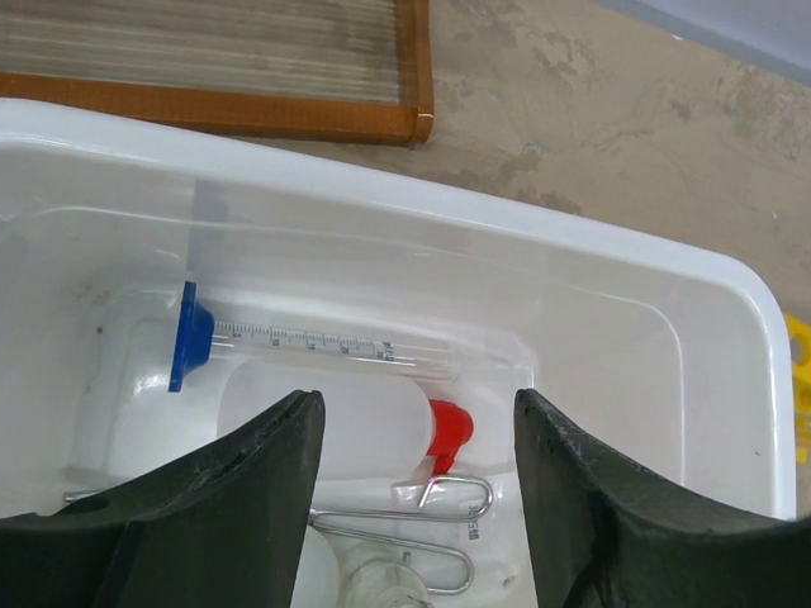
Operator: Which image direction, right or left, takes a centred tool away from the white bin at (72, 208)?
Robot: right
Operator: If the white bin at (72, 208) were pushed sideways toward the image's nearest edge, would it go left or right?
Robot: left
